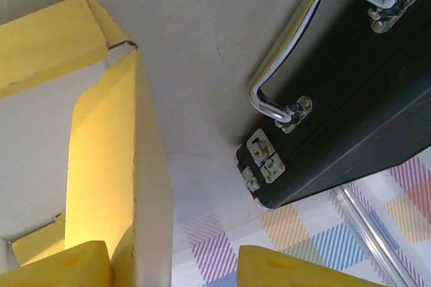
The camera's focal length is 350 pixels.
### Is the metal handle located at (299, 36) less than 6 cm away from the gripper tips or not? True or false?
false

